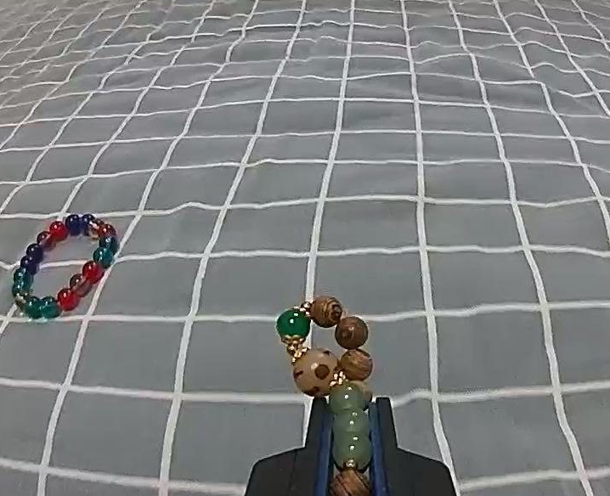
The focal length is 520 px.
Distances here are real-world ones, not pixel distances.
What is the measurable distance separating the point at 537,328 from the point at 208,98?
0.881ft

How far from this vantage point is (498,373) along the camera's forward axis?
0.185 meters

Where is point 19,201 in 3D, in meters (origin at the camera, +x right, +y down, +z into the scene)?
(-0.178, -0.031, 0.290)

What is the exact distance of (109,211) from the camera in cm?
27.5

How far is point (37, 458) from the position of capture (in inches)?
6.73

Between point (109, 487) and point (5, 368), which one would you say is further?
point (5, 368)

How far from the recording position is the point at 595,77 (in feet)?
1.202

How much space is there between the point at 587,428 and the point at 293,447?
0.357 ft

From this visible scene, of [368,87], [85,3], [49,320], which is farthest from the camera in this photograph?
[85,3]

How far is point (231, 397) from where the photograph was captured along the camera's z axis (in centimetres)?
18.7

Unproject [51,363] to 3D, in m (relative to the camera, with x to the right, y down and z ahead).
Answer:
(-0.110, 0.047, 0.203)

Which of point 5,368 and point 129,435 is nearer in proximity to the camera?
point 129,435

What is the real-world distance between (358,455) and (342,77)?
317 mm

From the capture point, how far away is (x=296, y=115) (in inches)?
13.05

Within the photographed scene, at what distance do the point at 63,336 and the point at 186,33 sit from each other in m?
0.340

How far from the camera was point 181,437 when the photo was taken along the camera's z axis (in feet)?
0.577

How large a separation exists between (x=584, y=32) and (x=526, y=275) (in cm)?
35.5

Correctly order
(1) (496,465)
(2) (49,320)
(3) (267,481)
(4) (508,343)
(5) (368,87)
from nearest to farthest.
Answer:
(3) (267,481), (1) (496,465), (4) (508,343), (2) (49,320), (5) (368,87)

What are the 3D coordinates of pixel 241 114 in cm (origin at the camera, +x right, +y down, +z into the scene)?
(-4.3, -8.9, 33.8)

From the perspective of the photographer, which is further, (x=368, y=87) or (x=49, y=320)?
(x=368, y=87)

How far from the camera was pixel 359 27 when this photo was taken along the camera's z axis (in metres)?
0.436

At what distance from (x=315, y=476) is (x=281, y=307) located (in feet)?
0.443

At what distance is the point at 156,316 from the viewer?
218 millimetres
